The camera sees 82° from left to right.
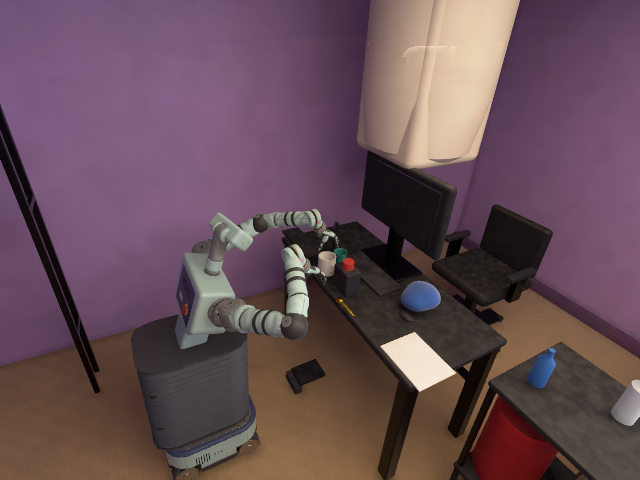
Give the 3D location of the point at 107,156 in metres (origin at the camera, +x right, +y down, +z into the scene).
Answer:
(-1.201, -0.472, 2.089)

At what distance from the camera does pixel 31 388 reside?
2237mm

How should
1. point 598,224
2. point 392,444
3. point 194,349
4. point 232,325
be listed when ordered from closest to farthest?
point 232,325, point 194,349, point 392,444, point 598,224

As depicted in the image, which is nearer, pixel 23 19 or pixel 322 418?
pixel 23 19

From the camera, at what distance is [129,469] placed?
1871 millimetres

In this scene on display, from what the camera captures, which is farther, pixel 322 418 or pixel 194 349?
pixel 322 418

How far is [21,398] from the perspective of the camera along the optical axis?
7.142 ft

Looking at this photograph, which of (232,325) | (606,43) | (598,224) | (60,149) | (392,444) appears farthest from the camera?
(598,224)

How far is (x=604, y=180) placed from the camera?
2.699 meters

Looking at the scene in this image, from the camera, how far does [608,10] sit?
8.116ft

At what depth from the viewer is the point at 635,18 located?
2.360m

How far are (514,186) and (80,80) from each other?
332.4 cm

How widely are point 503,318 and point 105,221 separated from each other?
2.906 meters

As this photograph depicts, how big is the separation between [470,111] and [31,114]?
215.8 centimetres

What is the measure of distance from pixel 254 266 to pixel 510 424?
6.707 feet

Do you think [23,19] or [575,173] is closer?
[23,19]

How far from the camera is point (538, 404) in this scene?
4.297 ft

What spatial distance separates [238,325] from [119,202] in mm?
1401

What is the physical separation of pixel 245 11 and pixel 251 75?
33.2cm

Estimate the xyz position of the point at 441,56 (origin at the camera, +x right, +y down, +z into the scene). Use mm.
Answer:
(530, -800, 1612)

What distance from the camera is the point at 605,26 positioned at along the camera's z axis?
250.6 centimetres

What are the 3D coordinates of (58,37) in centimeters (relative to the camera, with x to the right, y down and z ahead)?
(-124.1, -96.1, 175.4)

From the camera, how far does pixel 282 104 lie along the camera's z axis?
2433 mm
